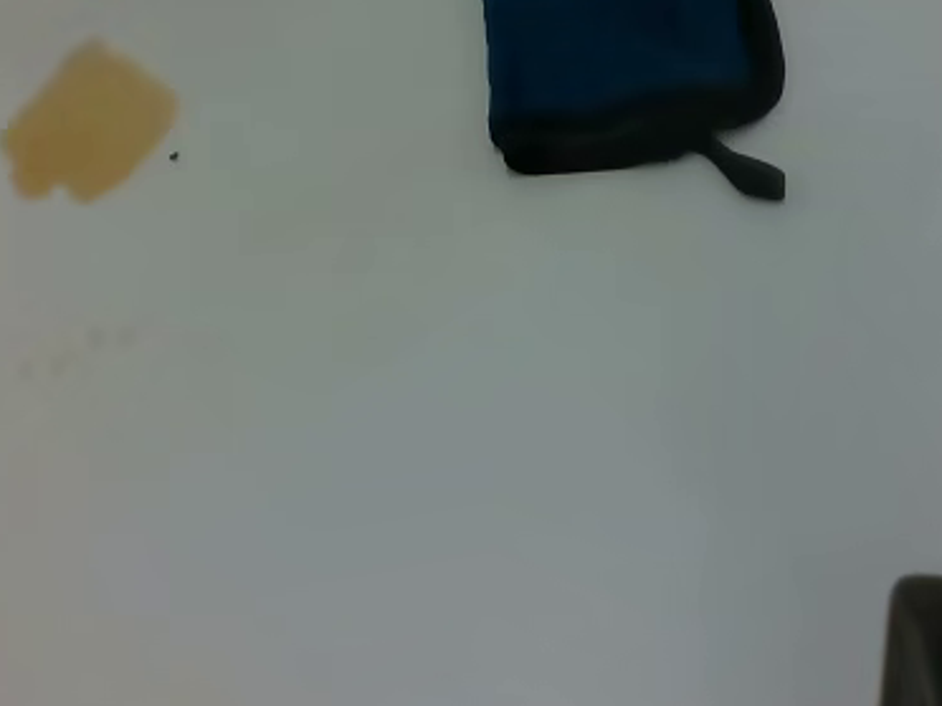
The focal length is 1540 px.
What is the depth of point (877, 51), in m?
0.577
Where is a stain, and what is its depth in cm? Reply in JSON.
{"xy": [102, 112], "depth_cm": 60.6}
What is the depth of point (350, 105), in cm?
59.4
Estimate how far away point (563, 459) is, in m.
0.506
